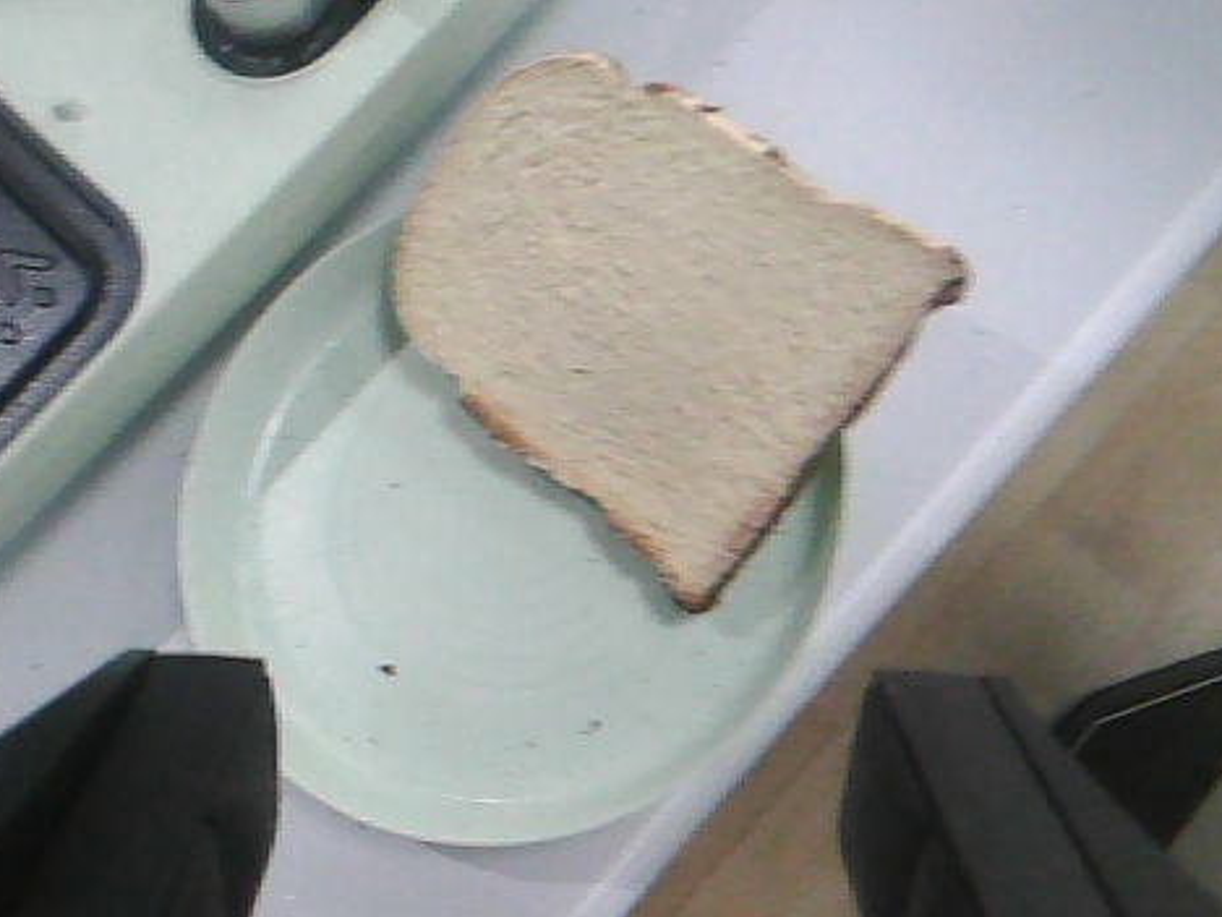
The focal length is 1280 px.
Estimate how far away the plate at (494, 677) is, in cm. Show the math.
Real size ≈ 17.2 cm
Edges: (199, 432), (748, 713)
Size in pixels = √((748 − 199)² + (713 − 432)²) = 617 px
Distance = focal length × real size / size in pixels = 1280 × 17.2 / 617 = 35.7 cm
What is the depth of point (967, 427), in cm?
35.2
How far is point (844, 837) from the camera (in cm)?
11.5
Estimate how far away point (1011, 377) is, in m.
0.353
